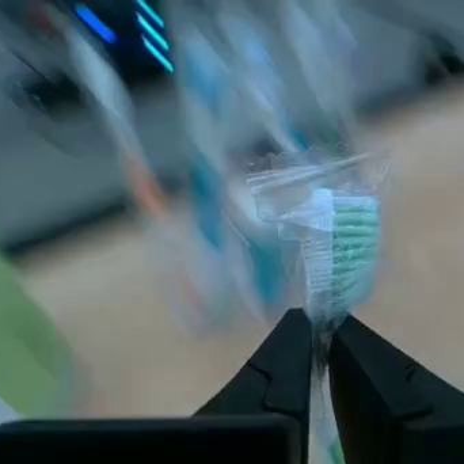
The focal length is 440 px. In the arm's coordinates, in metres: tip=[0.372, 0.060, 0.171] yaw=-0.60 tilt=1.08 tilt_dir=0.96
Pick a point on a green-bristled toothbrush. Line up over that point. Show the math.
Green-bristled toothbrush: pixel (341, 244)
Spot straight below the gripper: (316, 325)
Offset right in the picture ≈ 0.004 m
Offset up in the picture ≈ 0.008 m
Picture right, in the arm's axes = (cos(yaw), sin(yaw)) = (cos(-0.60), sin(-0.60)) = (0.825, -0.565)
Picture up, in the arm's axes = (-sin(yaw), cos(yaw)) = (0.565, 0.825)
Move = offset right × picture right + offset up × picture up = 0.004 × (0.825, -0.565) + 0.008 × (0.565, 0.825) = (0.008, 0.004) m
New position = tip + move = (0.372, 0.060) + (0.008, 0.004) = (0.380, 0.064) m
Distance to move = √(0.008² + 0.004²) = 0.009 m
Lined up to begin with (within 0.02 m)? 0.009 < 0.02, so yes
